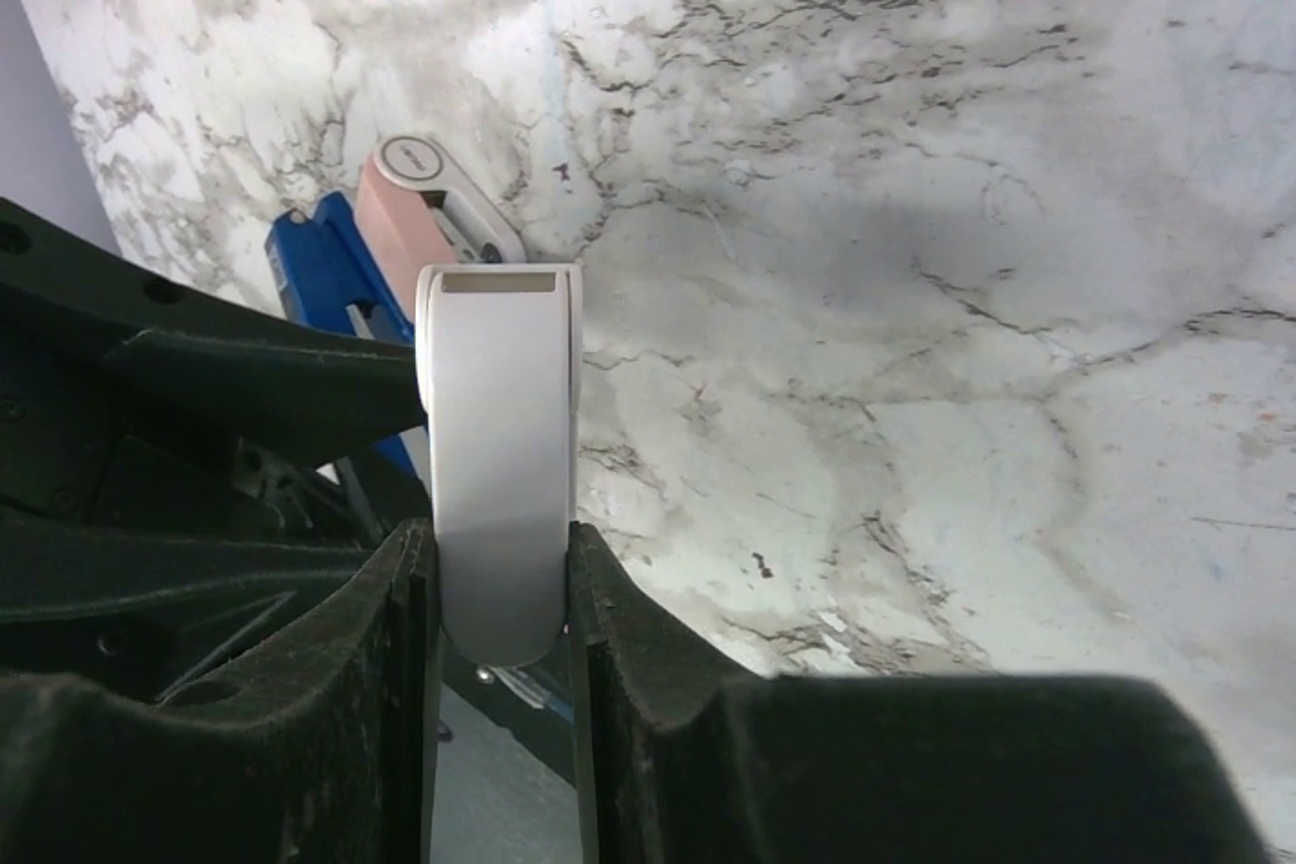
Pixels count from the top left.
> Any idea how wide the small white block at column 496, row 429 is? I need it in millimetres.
approx. 23 mm
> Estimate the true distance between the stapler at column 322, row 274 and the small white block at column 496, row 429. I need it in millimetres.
approx. 223 mm
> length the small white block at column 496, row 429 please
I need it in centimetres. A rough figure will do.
approx. 7 cm
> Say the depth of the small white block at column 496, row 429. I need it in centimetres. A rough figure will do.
approx. 13 cm
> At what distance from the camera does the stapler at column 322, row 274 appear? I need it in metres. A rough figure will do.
approx. 0.33 m
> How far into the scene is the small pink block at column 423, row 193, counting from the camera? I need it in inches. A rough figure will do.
approx. 10 in
